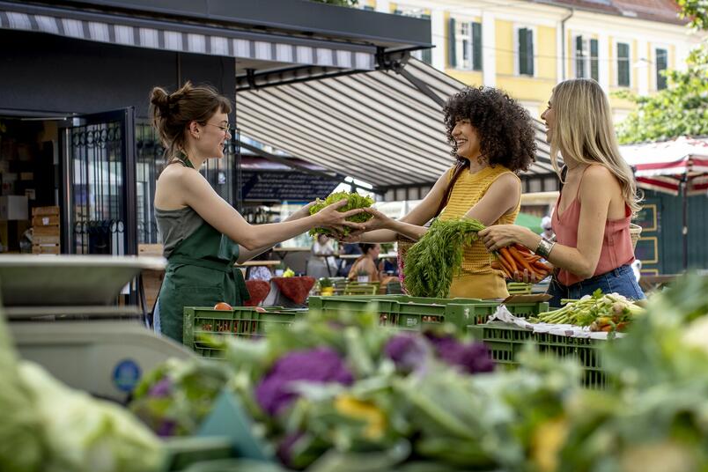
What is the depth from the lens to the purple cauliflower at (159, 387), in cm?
172.3
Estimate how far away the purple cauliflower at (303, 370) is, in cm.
152.3
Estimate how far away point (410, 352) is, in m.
1.598
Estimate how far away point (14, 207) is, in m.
11.836
